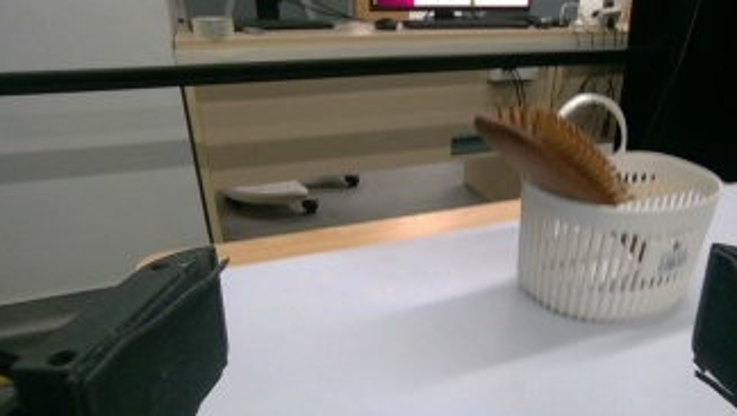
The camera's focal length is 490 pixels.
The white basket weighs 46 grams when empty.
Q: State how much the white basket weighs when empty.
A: The white basket weighs 46 grams when empty.
Q: Please report the distance between the lens and point (631, 137). In cm, please. Round it. Spell it out.
A: One hundred fifty-one centimetres
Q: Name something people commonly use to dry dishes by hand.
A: A tea towel
Q: Compute the depth of point (94, 117) in camera coordinates. In cm, please. Round it. Spell it out.
A: One hundred thirty centimetres
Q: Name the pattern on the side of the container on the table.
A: Narrow vertical slots
Q: Nearer to camera: point (194, 157), or point (601, 92)?
A: Point (194, 157)
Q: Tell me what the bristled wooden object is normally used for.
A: It is normally used for brushing and detangling hair.
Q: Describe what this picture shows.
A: A white plastic basket holding a wooden hairbrush sits on a white-topped table between two black gripper fingers, with a desk and computer equipment in the background.
Q: Depth estimate for the basket at (617, 253), please. In cm, please. Round it. Spell it out.
A: Thirty-four centimetres
